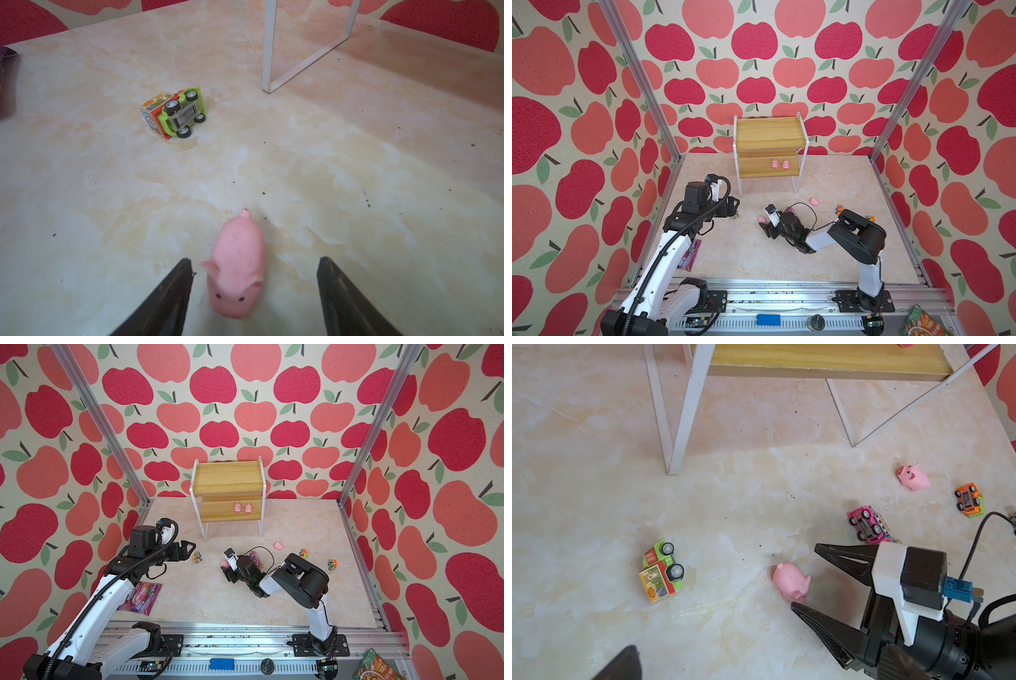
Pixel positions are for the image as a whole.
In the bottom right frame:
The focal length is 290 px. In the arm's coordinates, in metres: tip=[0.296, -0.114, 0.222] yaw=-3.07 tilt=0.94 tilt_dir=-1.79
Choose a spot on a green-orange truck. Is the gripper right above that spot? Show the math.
Green-orange truck: pixel (662, 571)
Where the gripper would land: (682, 640)
Offset right in the picture ≈ -0.027 m
Offset up in the picture ≈ 0.054 m
Picture right, in the arm's axes = (cos(yaw), sin(yaw)) = (cos(-3.07), sin(-3.07)) = (-0.997, -0.072)
Picture up, in the arm's axes = (-sin(yaw), cos(yaw)) = (0.072, -0.997)
Move = offset right × picture right + offset up × picture up = -0.027 × (-0.997, -0.072) + 0.054 × (0.072, -0.997) = (0.031, -0.052) m
Goal = tip + move = (0.296, -0.114) + (0.031, -0.052) = (0.327, -0.166) m
Distance to move = √(0.031² + (-0.052)²) = 0.061 m
Lined up (within 0.02 m)? 0.061 ≥ 0.02, so no
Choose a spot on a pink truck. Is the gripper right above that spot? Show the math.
Pink truck: pixel (869, 523)
Where the gripper would land: (682, 640)
Offset right in the picture ≈ 0.224 m
Offset up in the picture ≈ 0.128 m
Picture right, in the arm's axes = (cos(yaw), sin(yaw)) = (cos(-3.07), sin(-3.07)) = (-0.997, -0.072)
Picture up, in the arm's axes = (-sin(yaw), cos(yaw)) = (0.072, -0.997)
Move = offset right × picture right + offset up × picture up = 0.224 × (-0.997, -0.072) + 0.128 × (0.072, -0.997) = (-0.214, -0.144) m
Goal = tip + move = (0.296, -0.114) + (-0.214, -0.144) = (0.082, -0.258) m
Distance to move = √((-0.214)² + (-0.144)²) = 0.258 m
Lined up (within 0.02 m)? 0.258 ≥ 0.02, so no
